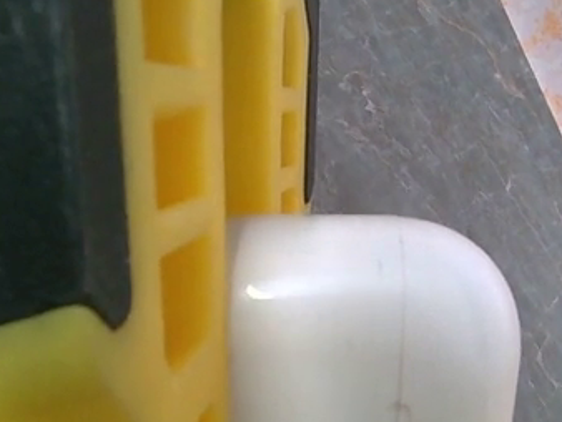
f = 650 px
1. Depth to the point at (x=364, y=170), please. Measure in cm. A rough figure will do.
46 centimetres
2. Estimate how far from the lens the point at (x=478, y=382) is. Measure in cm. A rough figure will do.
7 centimetres
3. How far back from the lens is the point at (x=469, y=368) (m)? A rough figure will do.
0.07 metres
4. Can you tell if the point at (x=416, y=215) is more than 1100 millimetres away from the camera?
no
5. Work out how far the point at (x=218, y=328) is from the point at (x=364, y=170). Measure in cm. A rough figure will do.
41 centimetres
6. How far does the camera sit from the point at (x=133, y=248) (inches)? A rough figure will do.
2 inches
